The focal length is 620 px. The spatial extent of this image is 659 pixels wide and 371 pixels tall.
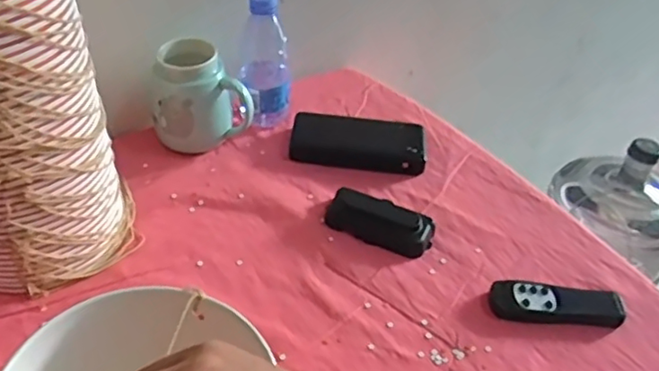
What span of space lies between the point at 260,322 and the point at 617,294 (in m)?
0.333

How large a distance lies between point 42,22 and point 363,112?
45.6 centimetres

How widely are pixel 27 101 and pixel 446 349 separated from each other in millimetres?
399

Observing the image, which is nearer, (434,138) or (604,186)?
(434,138)

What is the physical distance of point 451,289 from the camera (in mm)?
599

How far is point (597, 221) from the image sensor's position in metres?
1.255

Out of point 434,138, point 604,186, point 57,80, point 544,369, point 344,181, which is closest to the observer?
point 57,80

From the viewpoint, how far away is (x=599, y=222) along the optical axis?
4.122ft

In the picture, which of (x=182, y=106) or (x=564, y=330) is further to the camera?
(x=182, y=106)

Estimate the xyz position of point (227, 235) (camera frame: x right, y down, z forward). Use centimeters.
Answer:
(-10.4, 5.1, 62.5)

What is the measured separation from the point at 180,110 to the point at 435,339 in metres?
0.358

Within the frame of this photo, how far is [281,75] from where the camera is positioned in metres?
0.744

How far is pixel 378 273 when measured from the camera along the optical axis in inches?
23.77

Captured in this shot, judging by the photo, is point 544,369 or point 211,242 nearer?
point 544,369

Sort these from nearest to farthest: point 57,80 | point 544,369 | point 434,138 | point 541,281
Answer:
point 57,80, point 544,369, point 541,281, point 434,138

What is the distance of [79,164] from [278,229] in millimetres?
213

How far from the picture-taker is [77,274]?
0.557 m

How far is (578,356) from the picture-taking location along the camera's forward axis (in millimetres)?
554

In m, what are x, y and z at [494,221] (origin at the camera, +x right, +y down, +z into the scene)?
(0.174, 0.038, 0.674)

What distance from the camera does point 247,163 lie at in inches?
27.84

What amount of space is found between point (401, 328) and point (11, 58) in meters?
0.388

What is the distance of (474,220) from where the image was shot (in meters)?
0.674

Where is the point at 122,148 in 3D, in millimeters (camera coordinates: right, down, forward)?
(-245, -44, 712)
